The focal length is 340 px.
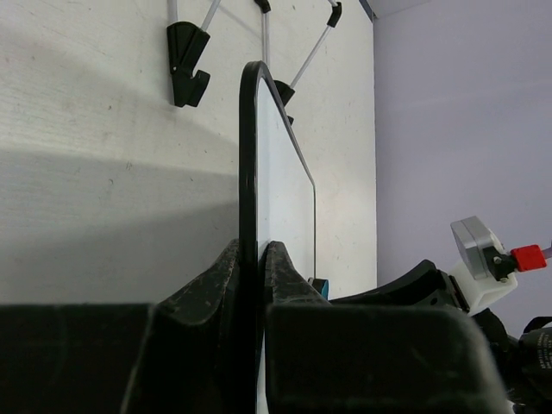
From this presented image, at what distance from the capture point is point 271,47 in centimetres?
43.9

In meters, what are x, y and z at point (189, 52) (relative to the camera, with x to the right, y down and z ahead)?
(-0.068, -0.134, 0.286)

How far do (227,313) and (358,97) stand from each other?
0.722 metres

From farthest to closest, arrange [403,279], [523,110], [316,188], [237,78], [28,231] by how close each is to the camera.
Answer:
1. [523,110]
2. [316,188]
3. [237,78]
4. [403,279]
5. [28,231]

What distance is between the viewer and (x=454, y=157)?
75.7cm

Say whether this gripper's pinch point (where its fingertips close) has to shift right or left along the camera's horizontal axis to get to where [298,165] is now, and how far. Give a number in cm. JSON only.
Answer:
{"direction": "right", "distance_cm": 2.8}

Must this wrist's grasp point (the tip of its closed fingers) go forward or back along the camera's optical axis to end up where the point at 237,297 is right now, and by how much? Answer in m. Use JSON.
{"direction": "back", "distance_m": 0.056}

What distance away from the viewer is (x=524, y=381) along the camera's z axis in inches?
11.54

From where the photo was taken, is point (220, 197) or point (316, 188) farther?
point (316, 188)

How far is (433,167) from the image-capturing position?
780 millimetres

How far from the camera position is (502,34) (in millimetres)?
718

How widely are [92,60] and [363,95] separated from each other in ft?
2.042

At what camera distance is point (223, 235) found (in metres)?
0.357

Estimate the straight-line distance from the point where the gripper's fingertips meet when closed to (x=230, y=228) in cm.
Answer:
22.1

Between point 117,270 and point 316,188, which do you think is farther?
point 316,188

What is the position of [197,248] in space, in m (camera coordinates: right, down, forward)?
(-0.069, 0.037, 0.325)

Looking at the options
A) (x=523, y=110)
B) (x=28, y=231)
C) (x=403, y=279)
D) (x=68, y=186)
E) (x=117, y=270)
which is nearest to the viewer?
(x=28, y=231)

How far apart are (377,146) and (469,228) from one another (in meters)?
0.600

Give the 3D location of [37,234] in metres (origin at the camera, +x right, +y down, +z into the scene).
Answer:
(-0.147, 0.015, 0.212)

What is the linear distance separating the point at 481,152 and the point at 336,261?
426 millimetres

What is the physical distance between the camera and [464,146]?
0.748 meters

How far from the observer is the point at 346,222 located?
0.642 metres

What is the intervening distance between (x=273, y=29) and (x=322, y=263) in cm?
35.1

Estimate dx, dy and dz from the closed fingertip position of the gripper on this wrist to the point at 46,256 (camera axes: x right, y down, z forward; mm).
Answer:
(-139, 13, 67)

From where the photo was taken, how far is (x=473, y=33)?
748mm

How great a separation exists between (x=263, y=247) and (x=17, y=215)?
0.560 feet

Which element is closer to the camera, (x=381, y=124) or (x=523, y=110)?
(x=523, y=110)
